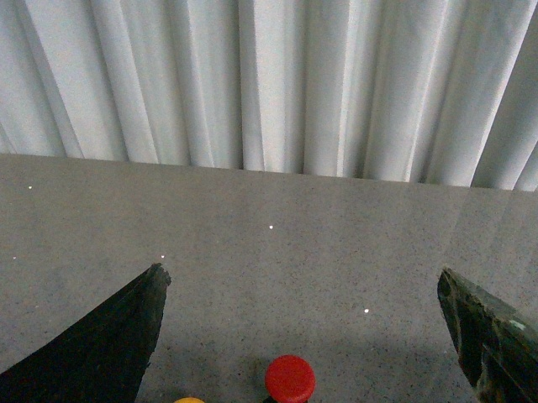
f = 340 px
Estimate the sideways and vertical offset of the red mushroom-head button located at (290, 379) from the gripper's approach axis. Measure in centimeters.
Move the gripper 0.7 cm to the right and 16.2 cm down.
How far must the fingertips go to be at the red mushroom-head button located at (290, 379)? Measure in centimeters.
Close to 17.7 cm.
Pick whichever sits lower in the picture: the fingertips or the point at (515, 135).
In the picture, the fingertips appear lower than the point at (515, 135).
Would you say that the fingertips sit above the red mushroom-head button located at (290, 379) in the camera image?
Yes.
